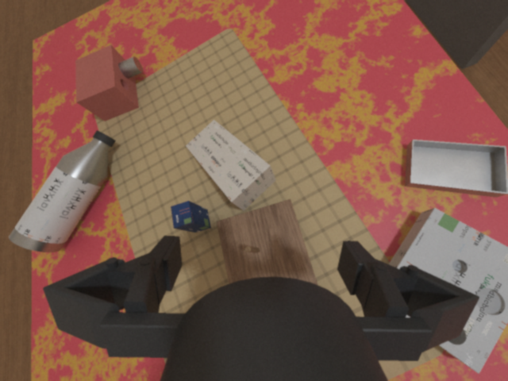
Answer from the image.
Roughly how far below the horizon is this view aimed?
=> 70°.
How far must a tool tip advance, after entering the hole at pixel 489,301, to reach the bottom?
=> 0.3 centimeters.
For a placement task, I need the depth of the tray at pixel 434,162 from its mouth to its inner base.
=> 1.5 centimeters.
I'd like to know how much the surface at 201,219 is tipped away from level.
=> 90°.
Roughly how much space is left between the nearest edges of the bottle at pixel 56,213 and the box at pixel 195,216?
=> 16.0 centimeters.
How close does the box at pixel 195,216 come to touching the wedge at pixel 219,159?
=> 3.8 centimeters.
